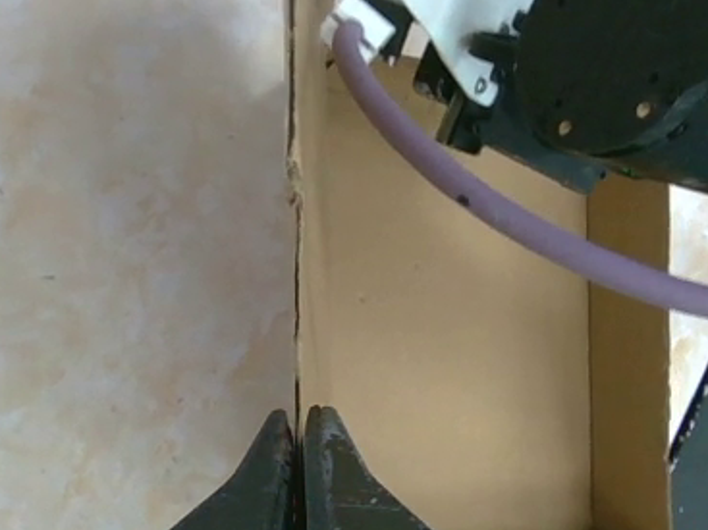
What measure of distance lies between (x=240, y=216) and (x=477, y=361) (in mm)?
149

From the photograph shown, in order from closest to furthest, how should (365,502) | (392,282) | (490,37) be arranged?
(365,502) → (490,37) → (392,282)

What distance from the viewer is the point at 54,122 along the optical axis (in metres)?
0.38

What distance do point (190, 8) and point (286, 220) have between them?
11.4 centimetres

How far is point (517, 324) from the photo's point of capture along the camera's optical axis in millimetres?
464

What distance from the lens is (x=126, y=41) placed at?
1.314 ft

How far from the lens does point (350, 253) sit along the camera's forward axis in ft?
1.41

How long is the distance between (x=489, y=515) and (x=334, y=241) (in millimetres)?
169

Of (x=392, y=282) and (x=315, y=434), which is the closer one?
(x=315, y=434)

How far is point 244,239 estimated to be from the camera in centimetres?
41.6

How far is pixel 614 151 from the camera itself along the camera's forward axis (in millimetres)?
208

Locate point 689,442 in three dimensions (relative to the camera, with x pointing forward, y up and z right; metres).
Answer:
(0.516, -0.109, 0.205)

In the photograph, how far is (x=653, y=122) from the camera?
198 millimetres

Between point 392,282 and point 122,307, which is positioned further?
point 392,282

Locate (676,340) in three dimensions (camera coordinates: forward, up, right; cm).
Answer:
(52.1, -4.7, 19.7)

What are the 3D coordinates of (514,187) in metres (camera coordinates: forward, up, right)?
(0.473, 0.042, 0.088)

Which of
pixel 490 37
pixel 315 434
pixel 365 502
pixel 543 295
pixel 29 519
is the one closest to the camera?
pixel 365 502

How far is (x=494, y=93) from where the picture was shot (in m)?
0.28

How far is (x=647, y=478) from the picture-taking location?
443 mm

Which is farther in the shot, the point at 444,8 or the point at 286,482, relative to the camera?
the point at 444,8

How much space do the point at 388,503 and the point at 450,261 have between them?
360 millimetres

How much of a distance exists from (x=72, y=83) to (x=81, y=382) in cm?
14.0

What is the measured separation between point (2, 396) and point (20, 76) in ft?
0.48
